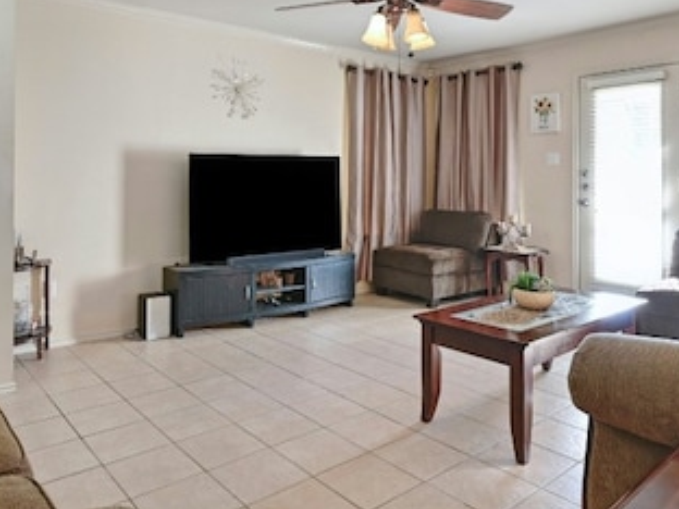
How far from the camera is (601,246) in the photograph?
4.95m

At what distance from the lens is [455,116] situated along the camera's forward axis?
5.74 metres

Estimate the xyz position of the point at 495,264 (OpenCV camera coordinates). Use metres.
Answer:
(1.41, 0.05, 5.32)

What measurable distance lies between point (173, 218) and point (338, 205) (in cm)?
144

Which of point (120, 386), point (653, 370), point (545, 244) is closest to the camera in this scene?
point (653, 370)

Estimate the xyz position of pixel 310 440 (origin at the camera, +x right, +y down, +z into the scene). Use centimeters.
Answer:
(-13, 79, 266)

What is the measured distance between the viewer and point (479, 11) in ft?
9.38

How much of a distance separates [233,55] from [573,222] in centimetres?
325

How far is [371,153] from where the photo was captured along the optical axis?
219 inches

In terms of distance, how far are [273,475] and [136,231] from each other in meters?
2.49

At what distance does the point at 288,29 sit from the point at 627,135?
2925 mm

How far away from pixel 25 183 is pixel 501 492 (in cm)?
332

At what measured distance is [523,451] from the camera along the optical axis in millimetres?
2481

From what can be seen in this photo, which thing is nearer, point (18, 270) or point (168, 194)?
point (18, 270)

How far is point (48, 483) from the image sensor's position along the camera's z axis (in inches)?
89.3

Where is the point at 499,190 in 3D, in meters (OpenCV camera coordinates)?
(1.52, -0.65, 5.49)

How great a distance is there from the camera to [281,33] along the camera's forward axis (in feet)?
15.4

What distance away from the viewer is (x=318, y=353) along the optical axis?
389 centimetres

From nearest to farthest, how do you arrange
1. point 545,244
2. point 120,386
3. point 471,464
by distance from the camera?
point 471,464, point 120,386, point 545,244

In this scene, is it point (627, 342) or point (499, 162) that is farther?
point (499, 162)

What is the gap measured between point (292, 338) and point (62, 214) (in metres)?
1.82

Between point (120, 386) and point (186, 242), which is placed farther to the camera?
point (186, 242)

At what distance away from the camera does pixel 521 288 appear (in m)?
2.96
